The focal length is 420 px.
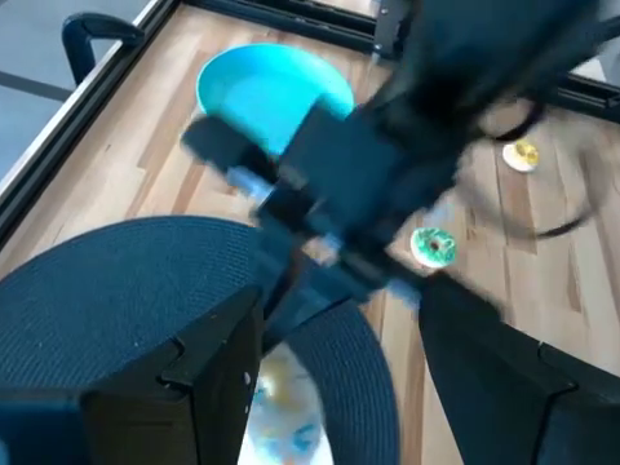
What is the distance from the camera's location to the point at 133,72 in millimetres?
549

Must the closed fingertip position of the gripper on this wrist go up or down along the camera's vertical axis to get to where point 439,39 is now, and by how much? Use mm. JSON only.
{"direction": "up", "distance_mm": 93}

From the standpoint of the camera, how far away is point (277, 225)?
0.224m

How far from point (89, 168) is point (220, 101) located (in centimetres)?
18.2

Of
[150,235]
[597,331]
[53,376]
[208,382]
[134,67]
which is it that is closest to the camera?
[208,382]

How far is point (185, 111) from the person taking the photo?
0.527 metres

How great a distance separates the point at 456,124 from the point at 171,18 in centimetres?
59.0

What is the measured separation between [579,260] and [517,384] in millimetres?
533

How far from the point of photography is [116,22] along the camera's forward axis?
53.6 centimetres

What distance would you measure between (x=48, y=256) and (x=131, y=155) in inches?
5.70

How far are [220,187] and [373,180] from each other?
326 mm

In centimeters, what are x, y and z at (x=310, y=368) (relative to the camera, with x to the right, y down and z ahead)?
(0.1, 12.2, 37.4)

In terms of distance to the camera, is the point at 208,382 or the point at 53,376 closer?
the point at 208,382

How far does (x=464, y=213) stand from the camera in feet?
1.689

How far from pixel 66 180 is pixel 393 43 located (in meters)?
0.499

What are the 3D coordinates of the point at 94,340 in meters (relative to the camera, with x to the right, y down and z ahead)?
(-0.184, 0.092, 0.355)

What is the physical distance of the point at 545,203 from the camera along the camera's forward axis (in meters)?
0.551

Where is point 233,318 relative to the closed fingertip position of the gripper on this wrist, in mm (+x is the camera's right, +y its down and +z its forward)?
(-26, -3, -25)

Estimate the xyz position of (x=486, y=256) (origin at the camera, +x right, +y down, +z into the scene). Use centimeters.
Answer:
(20.5, 2.8, 48.4)

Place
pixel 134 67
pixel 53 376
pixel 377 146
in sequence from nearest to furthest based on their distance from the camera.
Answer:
1. pixel 377 146
2. pixel 53 376
3. pixel 134 67

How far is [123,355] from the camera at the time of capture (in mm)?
353

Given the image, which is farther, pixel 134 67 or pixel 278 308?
pixel 134 67

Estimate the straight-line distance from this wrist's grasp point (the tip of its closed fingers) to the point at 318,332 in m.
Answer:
0.294

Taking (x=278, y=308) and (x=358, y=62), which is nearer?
(x=278, y=308)

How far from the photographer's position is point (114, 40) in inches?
21.76

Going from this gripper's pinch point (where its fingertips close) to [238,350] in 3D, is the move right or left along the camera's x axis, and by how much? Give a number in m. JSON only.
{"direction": "left", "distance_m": 0.025}

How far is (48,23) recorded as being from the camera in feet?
6.309
